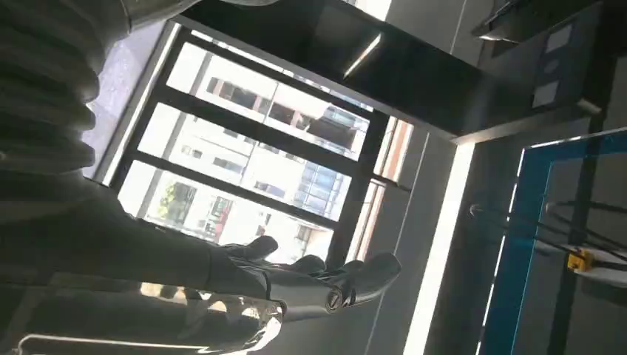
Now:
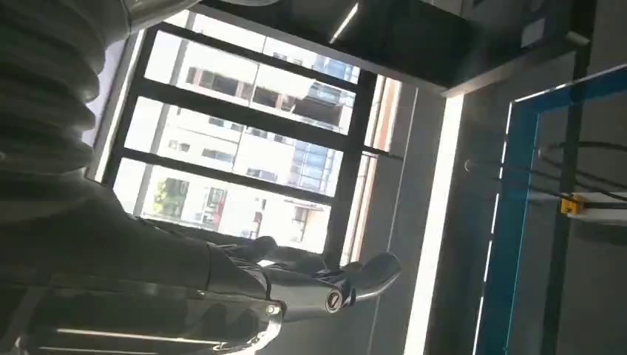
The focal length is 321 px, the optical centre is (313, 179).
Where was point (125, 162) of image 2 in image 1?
[136, 164]
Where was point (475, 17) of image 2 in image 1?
[491, 70]
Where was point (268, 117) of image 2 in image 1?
[281, 135]
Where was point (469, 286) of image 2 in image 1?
[467, 329]
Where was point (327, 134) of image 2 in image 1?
[338, 159]
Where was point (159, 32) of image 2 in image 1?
[186, 44]
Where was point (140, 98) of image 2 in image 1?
[159, 104]
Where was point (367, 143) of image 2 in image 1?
[376, 171]
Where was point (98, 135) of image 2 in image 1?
[113, 137]
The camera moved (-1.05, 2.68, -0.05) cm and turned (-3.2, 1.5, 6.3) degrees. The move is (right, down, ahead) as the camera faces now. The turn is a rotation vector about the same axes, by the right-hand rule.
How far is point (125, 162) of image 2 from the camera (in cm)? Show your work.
Same point in image 1: (136, 164)
Lens distortion: small
Corrected for the turn = (136, 164) rotated by (3.2, -1.5, -6.3) degrees = (123, 166)
Parallax in y = 166 − 162 = 4 px, too small to triangulate
Depth ≈ 252.1 cm
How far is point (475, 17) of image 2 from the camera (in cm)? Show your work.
Same point in image 1: (491, 70)
Lens distortion: small
Corrected for the turn = (491, 70) rotated by (3.2, -1.5, -6.3) degrees = (470, 33)
Parallax in y = 33 − 17 = 16 px
Pixels from centre = 33 − 179 = -146 px
Depth = (focal length × move down − pixels from centre × move ahead) ÷ parallax = (321 × 2.68 − (-146) × (-0.05)) ÷ 16 = (860.28 − 7.3) ÷ 16 = 852.98 ÷ 16 = 53.3 cm
